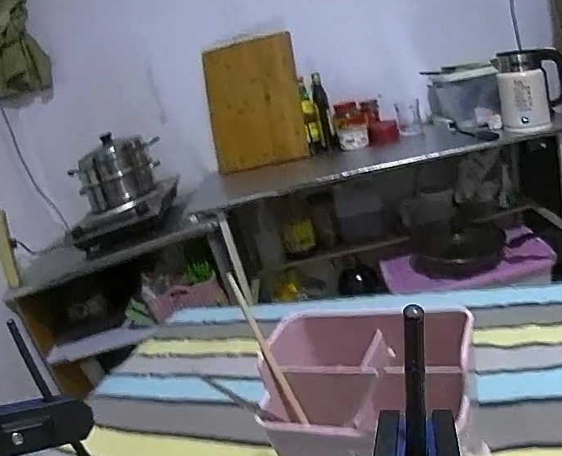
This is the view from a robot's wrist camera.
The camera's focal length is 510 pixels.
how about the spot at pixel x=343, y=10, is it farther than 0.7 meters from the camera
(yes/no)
yes
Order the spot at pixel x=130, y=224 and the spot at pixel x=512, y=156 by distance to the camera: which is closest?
the spot at pixel x=130, y=224
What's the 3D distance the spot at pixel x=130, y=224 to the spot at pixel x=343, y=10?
0.98 meters
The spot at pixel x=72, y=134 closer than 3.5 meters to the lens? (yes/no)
yes
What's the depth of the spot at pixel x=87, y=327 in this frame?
1.56 meters
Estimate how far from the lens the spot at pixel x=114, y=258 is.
1.38 meters
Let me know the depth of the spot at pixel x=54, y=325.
1.57 meters
